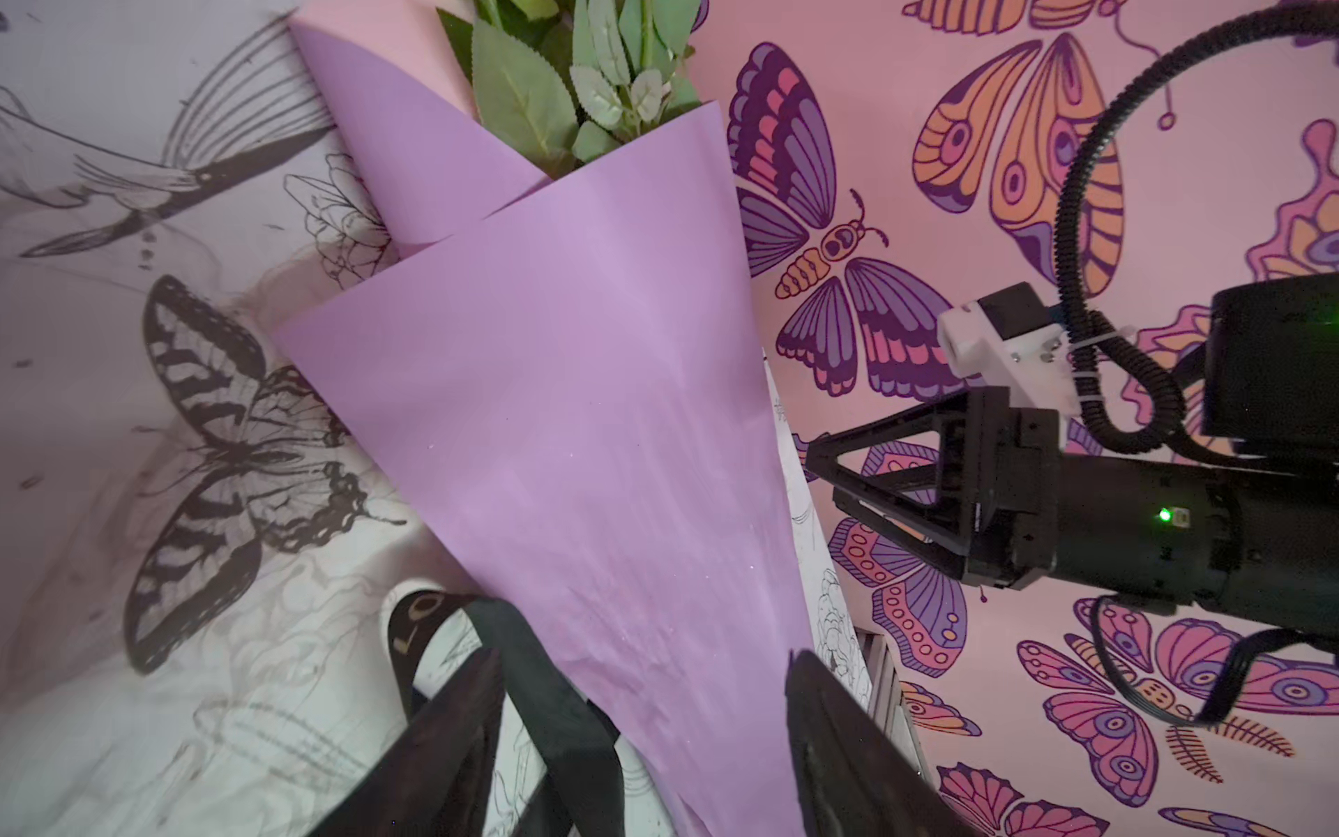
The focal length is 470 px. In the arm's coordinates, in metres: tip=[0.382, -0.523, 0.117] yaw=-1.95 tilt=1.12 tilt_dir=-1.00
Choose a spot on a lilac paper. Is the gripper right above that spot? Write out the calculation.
Lilac paper: at (537, 370)
Where the gripper would land: (422, 653)
Gap right in the image: about 0.029 m
Gap up in the image: about 0.099 m
Image right, in the arm's axes = (cos(yaw), sin(yaw)) = (cos(-1.95), sin(-1.95)) = (-0.370, -0.929)
Image up, in the arm's axes = (-sin(yaw), cos(yaw)) = (0.929, -0.370)
Move = gap right * image right + gap up * image up = 0.029 * (-0.370, -0.929) + 0.099 * (0.929, -0.370) = (0.081, -0.064) m
Goal = tip + move = (0.382, -0.523) + (0.081, -0.064) = (0.463, -0.587) m
Distance to move = sqrt(0.081^2 + (-0.064)^2) = 0.103 m
Lined up (within 0.02 m)? 0.103 >= 0.02, so no
